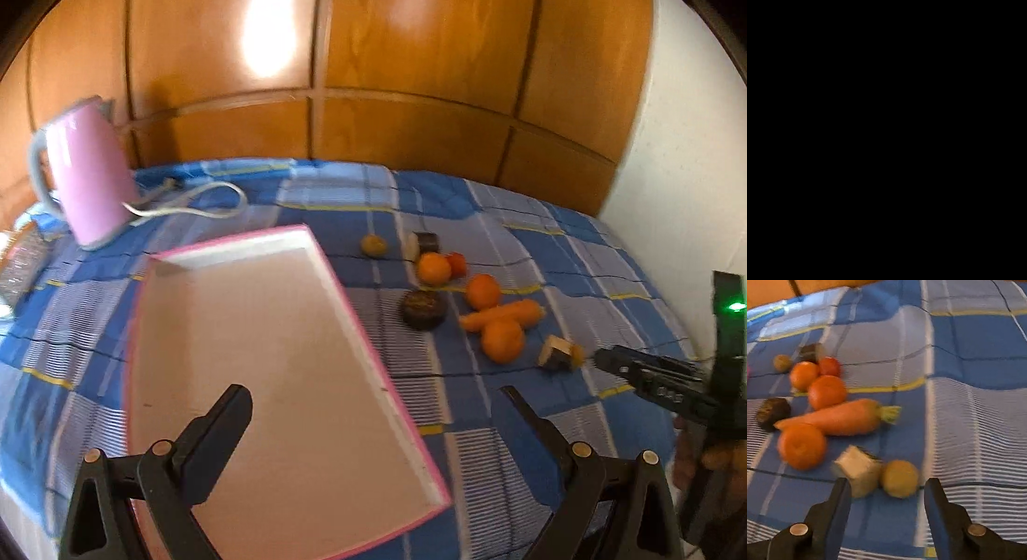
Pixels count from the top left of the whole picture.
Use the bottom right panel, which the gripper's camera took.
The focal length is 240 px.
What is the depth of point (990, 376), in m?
0.229
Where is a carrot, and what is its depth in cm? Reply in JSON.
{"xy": [838, 417], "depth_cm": 20.5}
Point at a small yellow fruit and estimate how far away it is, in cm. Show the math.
Location: (900, 479)
Edge pixels: (880, 479), (919, 479)
Span in pixels = 919 − 880 = 39 px
Actual span ≈ 2.7 cm
Depth = focal length × actual span ÷ span in pixels = 240 × 2.7 ÷ 39 = 16.6 cm
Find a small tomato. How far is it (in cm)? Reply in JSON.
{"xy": [830, 367], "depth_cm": 26.5}
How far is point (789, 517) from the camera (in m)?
0.172
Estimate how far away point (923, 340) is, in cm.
26.3
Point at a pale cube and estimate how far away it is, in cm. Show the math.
Location: (858, 469)
Edge pixels: (844, 450), (875, 489)
Span in pixels = √((875 − 844)² + (489 − 450)²) = 50 px
Actual span ≈ 3.5 cm
Depth = focal length × actual span ÷ span in pixels = 240 × 3.5 ÷ 50 = 16.8 cm
